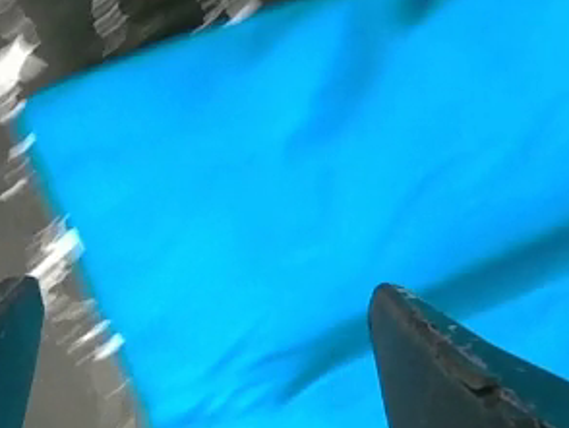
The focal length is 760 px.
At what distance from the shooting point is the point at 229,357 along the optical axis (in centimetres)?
30.2

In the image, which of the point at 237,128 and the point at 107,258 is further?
the point at 107,258

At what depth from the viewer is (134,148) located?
0.271 m

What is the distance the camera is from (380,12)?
0.834ft

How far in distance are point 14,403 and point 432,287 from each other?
190 mm

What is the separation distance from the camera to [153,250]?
0.939 feet

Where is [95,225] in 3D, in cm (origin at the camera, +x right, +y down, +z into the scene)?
(-7.2, 0.4, 28.3)

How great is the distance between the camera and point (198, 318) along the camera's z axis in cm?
29.6

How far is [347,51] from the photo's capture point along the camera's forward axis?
25.9cm

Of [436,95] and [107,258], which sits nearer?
[436,95]

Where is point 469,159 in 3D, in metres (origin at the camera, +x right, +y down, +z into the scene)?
(0.064, -0.019, 0.271)

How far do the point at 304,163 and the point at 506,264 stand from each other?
0.273ft

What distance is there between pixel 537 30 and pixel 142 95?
0.135 meters

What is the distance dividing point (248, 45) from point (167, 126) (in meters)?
0.041

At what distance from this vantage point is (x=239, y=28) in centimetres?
25.7

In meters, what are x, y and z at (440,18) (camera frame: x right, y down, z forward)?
(0.051, -0.065, 0.254)

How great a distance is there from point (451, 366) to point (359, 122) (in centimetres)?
17.1

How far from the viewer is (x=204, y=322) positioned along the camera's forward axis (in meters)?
0.297

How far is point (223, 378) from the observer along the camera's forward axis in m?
0.306
